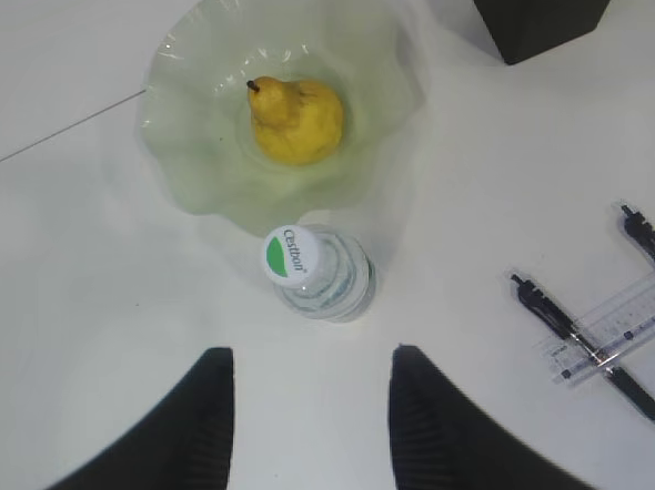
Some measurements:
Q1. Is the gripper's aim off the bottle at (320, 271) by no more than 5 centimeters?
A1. Yes

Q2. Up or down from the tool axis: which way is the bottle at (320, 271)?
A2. Down

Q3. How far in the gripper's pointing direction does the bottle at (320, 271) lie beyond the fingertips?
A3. About 0.147 meters

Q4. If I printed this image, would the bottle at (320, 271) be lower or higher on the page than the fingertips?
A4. Higher

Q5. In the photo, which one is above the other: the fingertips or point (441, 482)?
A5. The fingertips

